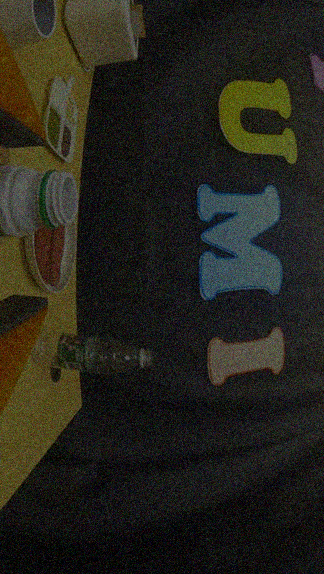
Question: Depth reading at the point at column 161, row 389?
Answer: It's 0.857 meters away.

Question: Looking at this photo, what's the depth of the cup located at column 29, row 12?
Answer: Close to 0.183 meters.

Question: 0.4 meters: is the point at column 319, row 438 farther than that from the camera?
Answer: yes

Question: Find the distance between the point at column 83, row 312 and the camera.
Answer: It's about 0.841 meters away.

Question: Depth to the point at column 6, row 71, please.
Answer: Around 0.080 meters.

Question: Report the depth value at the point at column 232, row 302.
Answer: 0.828 meters, roughly.

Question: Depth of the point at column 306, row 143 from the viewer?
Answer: Close to 0.766 meters.

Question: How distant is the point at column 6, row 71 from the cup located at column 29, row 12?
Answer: Around 0.237 meters, point to point.

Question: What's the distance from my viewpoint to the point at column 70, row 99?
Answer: 0.516 meters or so.

